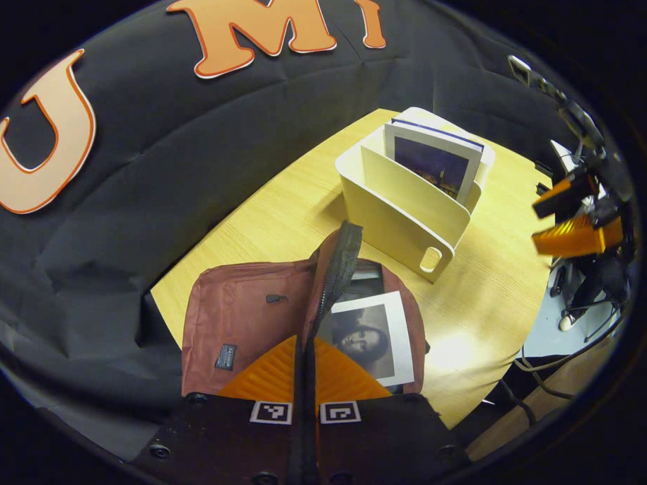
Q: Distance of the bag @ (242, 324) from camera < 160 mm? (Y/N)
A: N.
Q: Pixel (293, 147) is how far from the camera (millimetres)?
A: About 614 mm.
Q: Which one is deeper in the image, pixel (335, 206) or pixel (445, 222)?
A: Pixel (335, 206).
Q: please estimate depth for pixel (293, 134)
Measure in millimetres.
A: About 570 mm.
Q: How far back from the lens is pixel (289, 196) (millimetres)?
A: About 602 mm.
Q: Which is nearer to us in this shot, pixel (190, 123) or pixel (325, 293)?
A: Pixel (325, 293).
